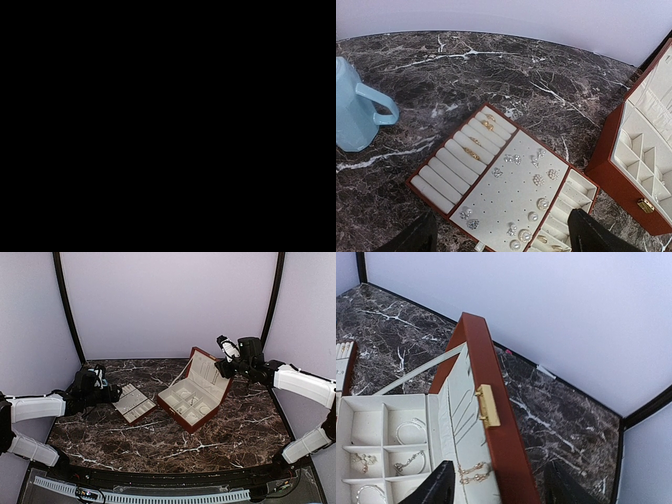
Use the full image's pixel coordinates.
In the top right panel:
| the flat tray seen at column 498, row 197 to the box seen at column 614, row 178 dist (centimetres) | 17.5 |
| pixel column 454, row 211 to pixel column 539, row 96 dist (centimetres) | 24.5 |
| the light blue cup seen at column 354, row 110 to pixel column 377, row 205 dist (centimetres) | 11.5 |
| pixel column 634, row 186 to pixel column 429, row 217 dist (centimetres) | 26.8 |
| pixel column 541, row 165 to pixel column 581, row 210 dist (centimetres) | 14.3 |
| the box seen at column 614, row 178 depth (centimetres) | 22.4 |
